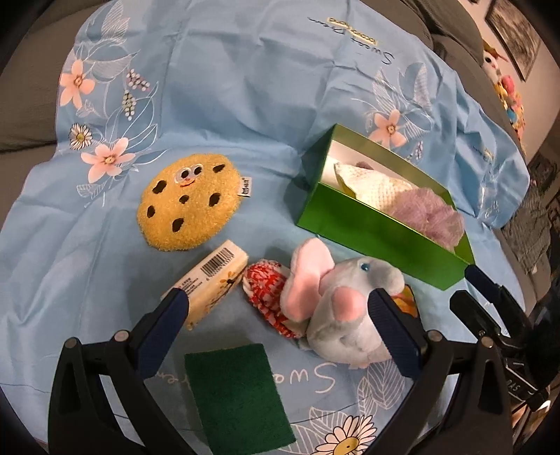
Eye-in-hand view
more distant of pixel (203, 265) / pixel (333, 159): pixel (333, 159)
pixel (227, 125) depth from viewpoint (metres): 0.323
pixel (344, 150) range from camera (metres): 0.365
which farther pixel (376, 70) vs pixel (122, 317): pixel (376, 70)
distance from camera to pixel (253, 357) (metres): 0.136
